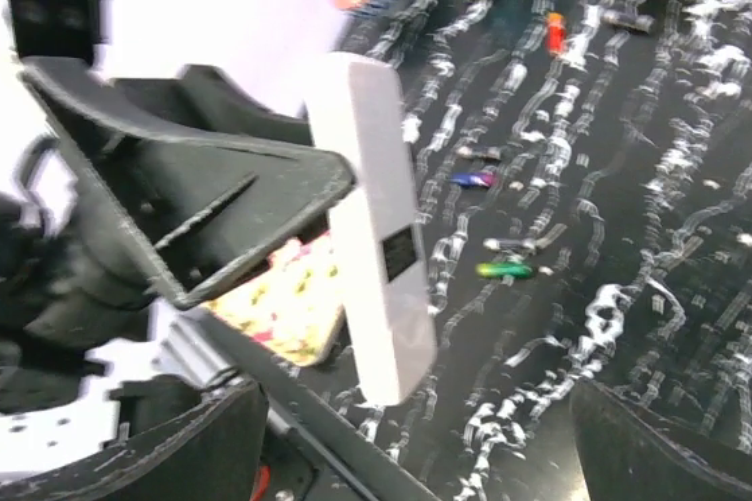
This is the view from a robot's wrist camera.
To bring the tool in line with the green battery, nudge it right.
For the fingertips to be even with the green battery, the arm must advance 23.4 centimetres.
